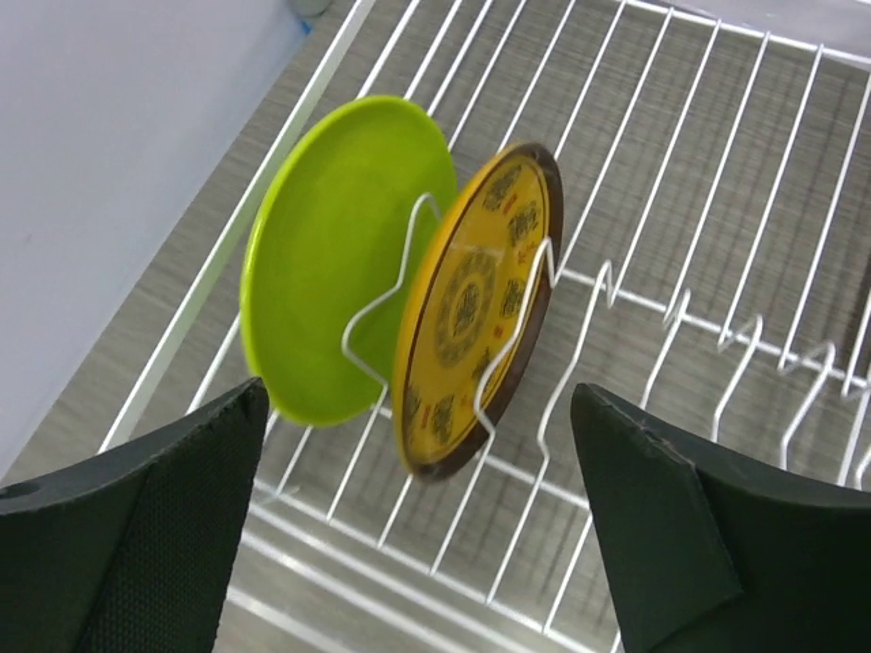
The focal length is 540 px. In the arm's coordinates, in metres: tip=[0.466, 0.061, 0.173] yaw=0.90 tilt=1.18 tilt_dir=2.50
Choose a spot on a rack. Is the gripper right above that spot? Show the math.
Rack: pixel (736, 339)
Spot straight below the gripper: (444, 433)
Offset right in the picture ≈ 0.158 m
Offset up in the picture ≈ 0.053 m
Picture right, in the arm's axes = (cos(yaw), sin(yaw)) = (cos(0.90), sin(0.90)) = (0.622, 0.783)
Picture up, in the arm's axes = (-sin(yaw), cos(yaw)) = (-0.783, 0.622)
Move = offset right × picture right + offset up × picture up = 0.158 × (0.622, 0.783) + 0.053 × (-0.783, 0.622) = (0.057, 0.157) m
Target = tip + move = (0.466, 0.061) + (0.057, 0.157) = (0.523, 0.218) m
Distance to move = √(0.057² + 0.157²) = 0.167 m
Lined up (within 0.02 m)? 0.167 ≥ 0.02, so no
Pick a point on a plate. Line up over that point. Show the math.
Plate: pixel (328, 237)
Spot straight below the gripper: (444, 433)
Offset right in the picture ≈ -0.043 m
Offset up in the picture ≈ 0.072 m
Picture right, in the arm's axes = (cos(yaw), sin(yaw)) = (cos(0.90), sin(0.90)) = (0.622, 0.783)
Picture up, in the arm's axes = (-sin(yaw), cos(yaw)) = (-0.783, 0.622)
Move = offset right × picture right + offset up × picture up = -0.043 × (0.622, 0.783) + 0.072 × (-0.783, 0.622) = (-0.083, 0.011) m
Target = tip + move = (0.466, 0.061) + (-0.083, 0.011) = (0.383, 0.072) m
Distance to move = √((-0.083)² + 0.011²) = 0.084 m
Lined up to begin with (within 0.02 m)? 0.084 ≥ 0.02, so no
